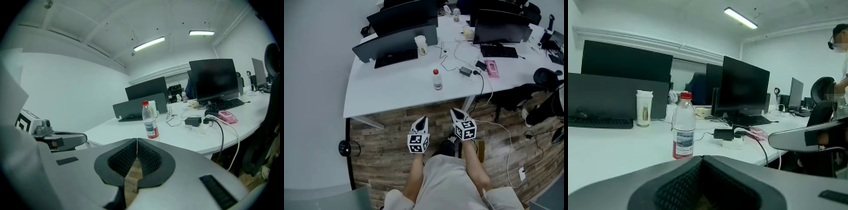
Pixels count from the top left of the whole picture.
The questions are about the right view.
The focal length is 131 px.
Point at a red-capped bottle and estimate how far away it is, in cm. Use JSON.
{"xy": [683, 128], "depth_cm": 34.2}
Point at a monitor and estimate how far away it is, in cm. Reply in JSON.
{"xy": [624, 60], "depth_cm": 77.2}
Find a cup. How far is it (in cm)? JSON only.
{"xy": [644, 108], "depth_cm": 64.2}
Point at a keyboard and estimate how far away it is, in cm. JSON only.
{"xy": [591, 123], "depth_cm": 52.2}
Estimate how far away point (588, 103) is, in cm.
59.1
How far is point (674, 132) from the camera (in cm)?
35.3
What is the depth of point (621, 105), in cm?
68.8
